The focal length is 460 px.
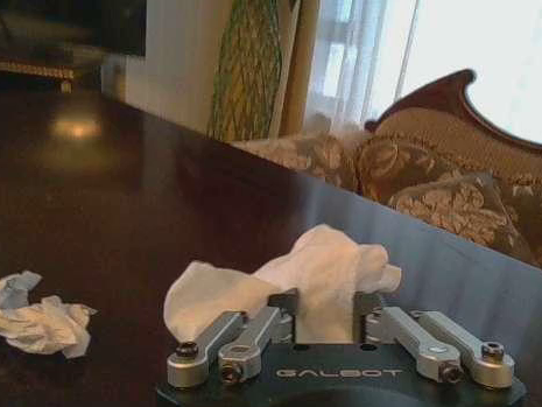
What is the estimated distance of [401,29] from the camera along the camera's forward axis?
2.176 metres

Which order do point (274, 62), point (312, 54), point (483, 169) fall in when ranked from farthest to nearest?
point (312, 54)
point (274, 62)
point (483, 169)

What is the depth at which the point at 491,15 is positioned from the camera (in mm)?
1881

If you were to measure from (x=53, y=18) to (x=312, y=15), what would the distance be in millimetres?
1266

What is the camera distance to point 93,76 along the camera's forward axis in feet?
7.593

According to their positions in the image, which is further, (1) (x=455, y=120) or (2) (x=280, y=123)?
(2) (x=280, y=123)

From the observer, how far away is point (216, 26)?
2.691m

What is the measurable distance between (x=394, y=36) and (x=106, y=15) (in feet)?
4.475

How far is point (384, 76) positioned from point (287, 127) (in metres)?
0.644

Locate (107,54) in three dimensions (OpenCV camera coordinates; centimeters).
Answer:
(-76.7, -70.6, 219.2)

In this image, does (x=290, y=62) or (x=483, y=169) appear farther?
(x=290, y=62)

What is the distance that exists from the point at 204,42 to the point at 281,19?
852mm

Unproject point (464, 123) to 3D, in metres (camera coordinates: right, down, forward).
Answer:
(0.649, -0.270, 1.483)

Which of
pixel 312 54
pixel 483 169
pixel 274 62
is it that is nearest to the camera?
pixel 483 169

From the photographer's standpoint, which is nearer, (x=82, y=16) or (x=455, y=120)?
(x=455, y=120)

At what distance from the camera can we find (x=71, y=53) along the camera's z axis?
86.43 inches

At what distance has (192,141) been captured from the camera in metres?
0.572

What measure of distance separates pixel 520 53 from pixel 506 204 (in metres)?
0.974

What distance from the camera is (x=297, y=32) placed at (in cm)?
248.6

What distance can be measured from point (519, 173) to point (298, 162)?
0.645 m

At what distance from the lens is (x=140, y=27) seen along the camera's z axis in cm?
215.8

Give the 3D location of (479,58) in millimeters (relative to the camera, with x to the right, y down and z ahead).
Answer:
(923, -641, 1946)

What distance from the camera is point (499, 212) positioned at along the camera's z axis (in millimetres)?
1144
